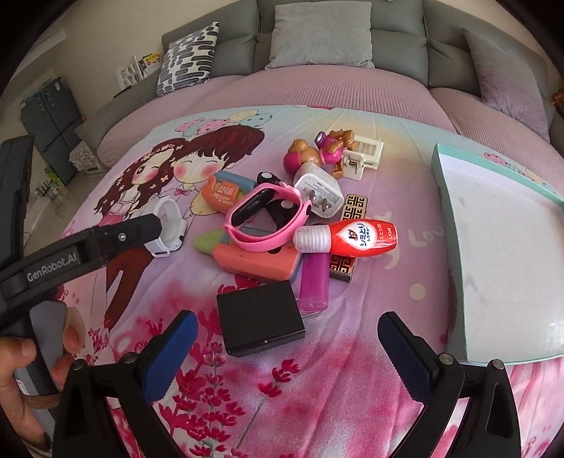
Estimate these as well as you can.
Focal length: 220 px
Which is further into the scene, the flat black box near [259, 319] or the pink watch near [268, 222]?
The pink watch

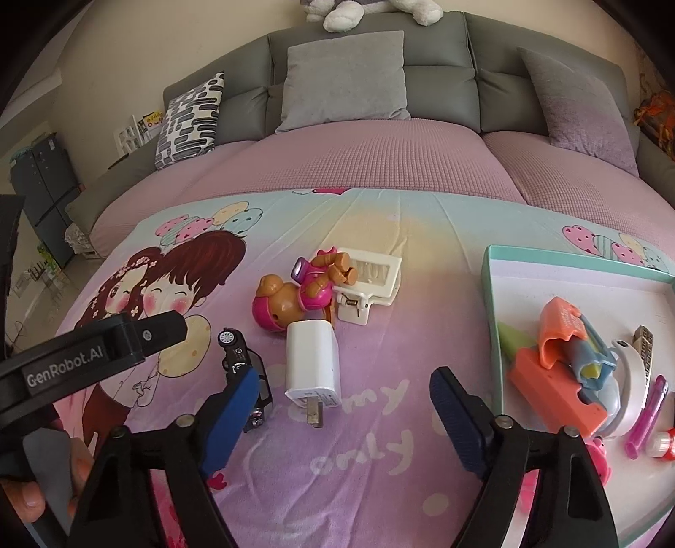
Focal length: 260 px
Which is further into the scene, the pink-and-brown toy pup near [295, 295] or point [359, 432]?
The pink-and-brown toy pup near [295, 295]

